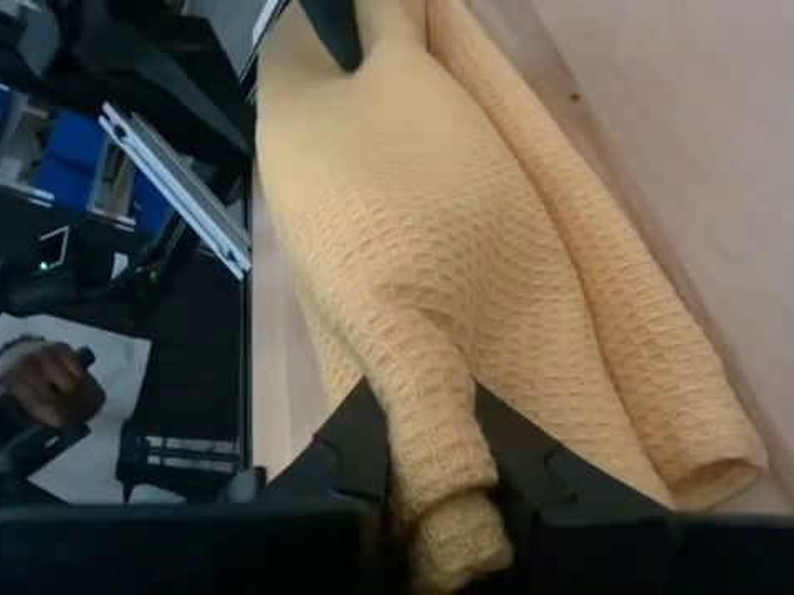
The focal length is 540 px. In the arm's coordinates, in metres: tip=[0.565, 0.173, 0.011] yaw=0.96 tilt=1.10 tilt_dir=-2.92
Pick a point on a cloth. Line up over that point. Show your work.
Cloth: pixel (492, 299)
Where the gripper would land: (426, 391)
Error right in the picture ≈ 0.012 m
Error up in the picture ≈ 0.017 m
Picture right, in the arm's axes = (cos(yaw), sin(yaw)) = (cos(0.96), sin(0.96)) = (0.574, 0.819)
Picture up, in the arm's axes = (-sin(yaw), cos(yaw)) = (-0.819, 0.574)
Move = error right * picture right + error up * picture up = 0.012 * (0.574, 0.819) + 0.017 * (-0.819, 0.574) = (-0.007, 0.020) m
New position = tip + move = (0.565, 0.173) + (-0.007, 0.020) = (0.558, 0.193) m
Distance to move = sqrt((-0.007)^2 + 0.020^2) = 0.021 m
Lined up to begin with (within 0.02 m)? 0.021 >= 0.02, so no
